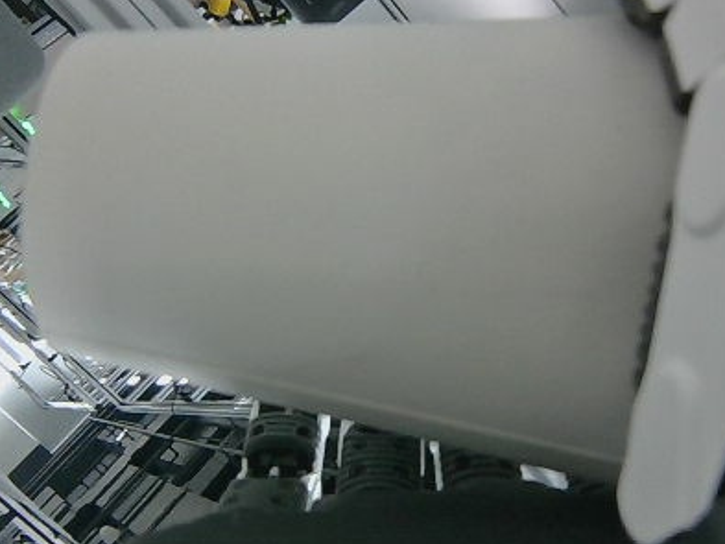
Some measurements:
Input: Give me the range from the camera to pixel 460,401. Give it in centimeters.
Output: ~12 cm.
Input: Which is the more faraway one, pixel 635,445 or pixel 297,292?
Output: Pixel 297,292.
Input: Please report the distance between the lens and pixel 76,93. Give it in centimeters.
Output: ~14 cm.
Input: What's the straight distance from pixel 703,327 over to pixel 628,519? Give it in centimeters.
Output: ~2 cm.
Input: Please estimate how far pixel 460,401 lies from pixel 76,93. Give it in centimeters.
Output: ~8 cm.
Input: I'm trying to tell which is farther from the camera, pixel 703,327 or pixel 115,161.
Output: Pixel 115,161.
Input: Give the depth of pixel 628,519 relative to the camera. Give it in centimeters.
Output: ~8 cm.
